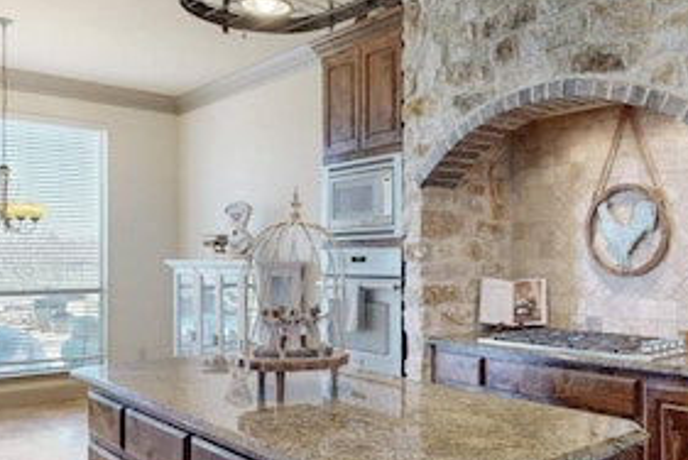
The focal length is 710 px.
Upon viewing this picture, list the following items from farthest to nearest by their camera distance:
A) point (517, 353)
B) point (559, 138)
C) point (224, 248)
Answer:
1. point (224, 248)
2. point (559, 138)
3. point (517, 353)

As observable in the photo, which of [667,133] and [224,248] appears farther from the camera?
[224,248]

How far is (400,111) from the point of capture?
164 inches

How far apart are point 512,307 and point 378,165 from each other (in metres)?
1.15

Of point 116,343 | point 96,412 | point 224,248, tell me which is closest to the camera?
point 96,412

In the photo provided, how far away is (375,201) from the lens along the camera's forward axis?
4.31m

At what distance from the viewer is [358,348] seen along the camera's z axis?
4.40m

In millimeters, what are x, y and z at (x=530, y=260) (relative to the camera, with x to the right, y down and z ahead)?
(1061, 181, 4087)

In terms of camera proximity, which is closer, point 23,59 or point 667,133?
point 667,133

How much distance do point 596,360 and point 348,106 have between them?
235 cm

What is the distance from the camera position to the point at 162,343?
7.50m

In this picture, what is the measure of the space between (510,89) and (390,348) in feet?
5.38

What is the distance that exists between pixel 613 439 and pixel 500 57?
2162 millimetres

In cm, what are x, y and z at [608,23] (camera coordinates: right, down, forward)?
(109, -85, 299)

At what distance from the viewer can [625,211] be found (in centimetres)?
362

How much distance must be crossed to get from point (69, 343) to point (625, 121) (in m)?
5.55

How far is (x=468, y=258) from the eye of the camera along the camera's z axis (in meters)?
3.98

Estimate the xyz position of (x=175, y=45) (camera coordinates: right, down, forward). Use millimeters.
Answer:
(-1362, -1480, 5797)

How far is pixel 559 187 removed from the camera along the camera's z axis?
393cm

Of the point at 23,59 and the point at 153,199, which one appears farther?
the point at 153,199

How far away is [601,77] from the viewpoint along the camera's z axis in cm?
299

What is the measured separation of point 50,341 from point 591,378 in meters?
5.48

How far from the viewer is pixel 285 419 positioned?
187 cm
